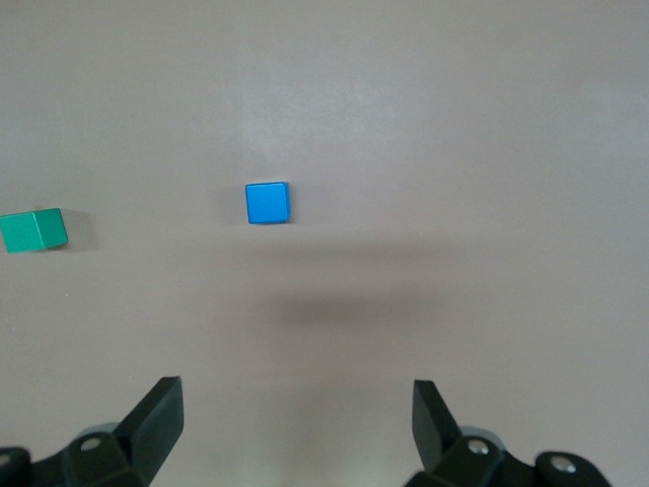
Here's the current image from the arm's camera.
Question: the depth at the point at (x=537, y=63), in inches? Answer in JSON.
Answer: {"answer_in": 19.9}

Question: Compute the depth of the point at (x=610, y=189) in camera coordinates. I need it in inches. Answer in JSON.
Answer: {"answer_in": 21.1}

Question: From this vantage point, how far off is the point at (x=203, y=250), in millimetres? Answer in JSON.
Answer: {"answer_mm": 552}

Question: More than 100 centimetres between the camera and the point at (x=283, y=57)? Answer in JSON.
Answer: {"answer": false}

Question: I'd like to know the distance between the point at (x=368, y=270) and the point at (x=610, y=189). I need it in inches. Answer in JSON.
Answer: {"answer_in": 13.8}

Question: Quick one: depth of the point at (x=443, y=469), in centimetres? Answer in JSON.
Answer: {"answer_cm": 9.8}

